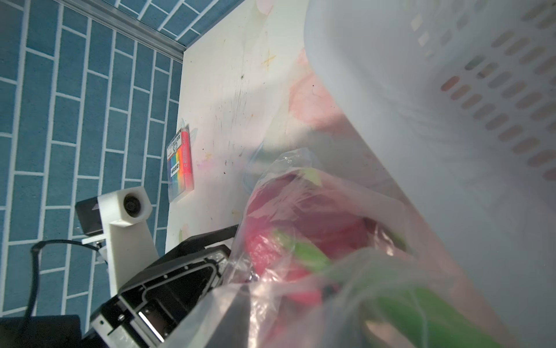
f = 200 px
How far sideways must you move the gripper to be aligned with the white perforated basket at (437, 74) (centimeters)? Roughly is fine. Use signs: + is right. +12
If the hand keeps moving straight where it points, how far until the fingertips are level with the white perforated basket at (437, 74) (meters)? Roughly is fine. 0.11
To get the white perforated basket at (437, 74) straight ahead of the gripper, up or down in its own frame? up
